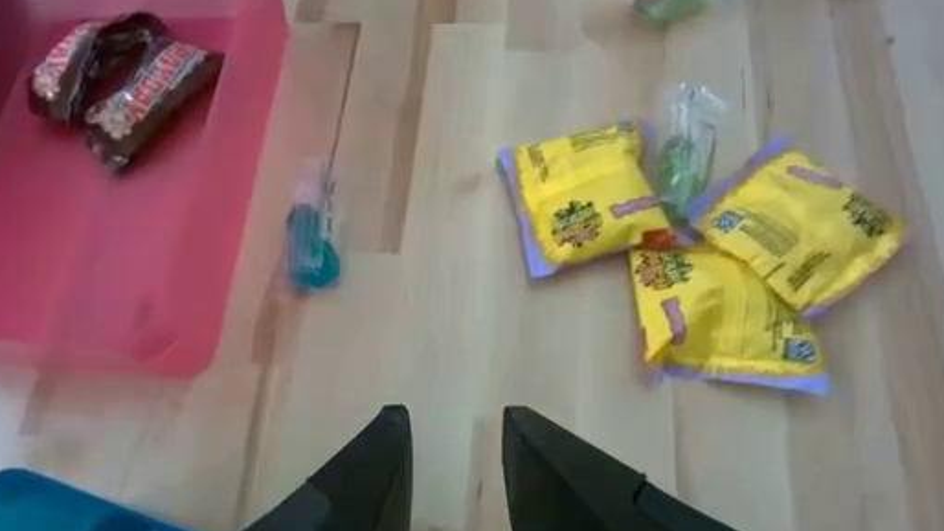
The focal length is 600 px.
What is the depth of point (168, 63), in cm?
33.6
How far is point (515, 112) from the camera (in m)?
0.324
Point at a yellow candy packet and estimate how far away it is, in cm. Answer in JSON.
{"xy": [785, 217], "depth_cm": 26.6}
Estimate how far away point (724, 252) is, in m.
0.271
